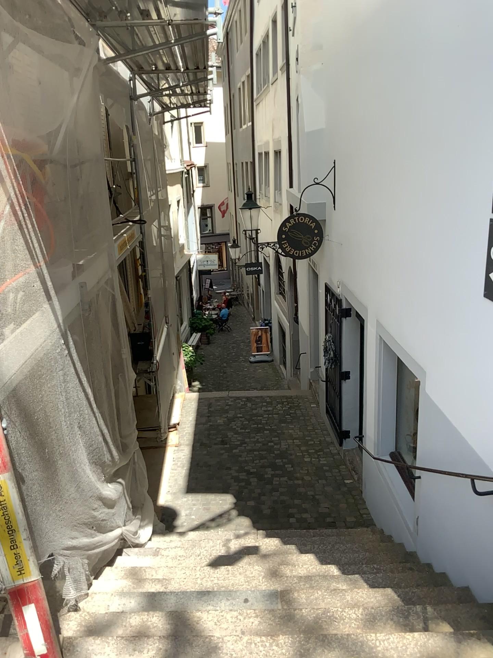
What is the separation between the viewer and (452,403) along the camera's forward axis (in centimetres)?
335

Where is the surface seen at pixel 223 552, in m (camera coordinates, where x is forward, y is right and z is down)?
(4.28, -0.19, 1.77)

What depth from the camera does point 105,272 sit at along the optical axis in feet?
14.7

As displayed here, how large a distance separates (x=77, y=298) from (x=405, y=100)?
2.64 metres

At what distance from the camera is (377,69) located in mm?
4496

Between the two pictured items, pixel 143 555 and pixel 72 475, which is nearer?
pixel 72 475

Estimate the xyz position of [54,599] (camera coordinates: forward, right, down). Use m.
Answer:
(2.50, -0.89, 1.24)

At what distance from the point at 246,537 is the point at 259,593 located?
58.4 inches

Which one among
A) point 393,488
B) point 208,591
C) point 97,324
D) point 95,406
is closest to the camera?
point 208,591

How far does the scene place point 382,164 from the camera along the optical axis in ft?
14.7

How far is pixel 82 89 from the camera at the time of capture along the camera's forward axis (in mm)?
3311

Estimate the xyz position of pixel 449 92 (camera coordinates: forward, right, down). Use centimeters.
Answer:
(309, 114, -133)

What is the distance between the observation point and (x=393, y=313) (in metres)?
4.50

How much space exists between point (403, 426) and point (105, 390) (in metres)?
2.38

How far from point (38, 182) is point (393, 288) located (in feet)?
9.29

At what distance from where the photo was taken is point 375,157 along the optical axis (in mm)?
4699

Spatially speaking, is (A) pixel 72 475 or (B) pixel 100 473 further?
(B) pixel 100 473

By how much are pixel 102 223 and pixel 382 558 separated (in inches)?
135

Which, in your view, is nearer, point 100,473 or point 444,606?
point 444,606

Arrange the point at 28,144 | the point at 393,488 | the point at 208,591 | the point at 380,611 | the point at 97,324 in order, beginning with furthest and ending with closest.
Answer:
the point at 393,488 → the point at 97,324 → the point at 208,591 → the point at 380,611 → the point at 28,144

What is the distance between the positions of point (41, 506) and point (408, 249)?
293cm

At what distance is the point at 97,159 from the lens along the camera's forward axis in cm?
432

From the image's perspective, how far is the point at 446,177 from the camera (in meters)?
3.20
